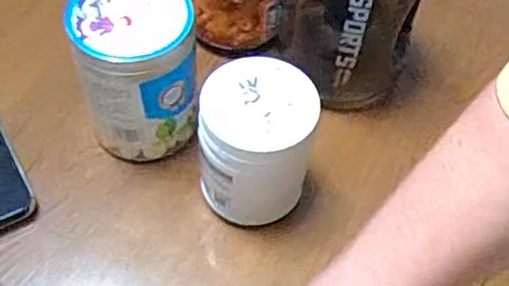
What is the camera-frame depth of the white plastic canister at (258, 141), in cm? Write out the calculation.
Edges: (258, 56), (258, 226)
Physical size across the view ≈ 13.8 cm
Size in pixels = 226 - 56 = 170 px
Focal length ≈ 610 px
Depth = focal length · physical size / size in pixels = 610 · 13.8 / 170 = 49.5 cm
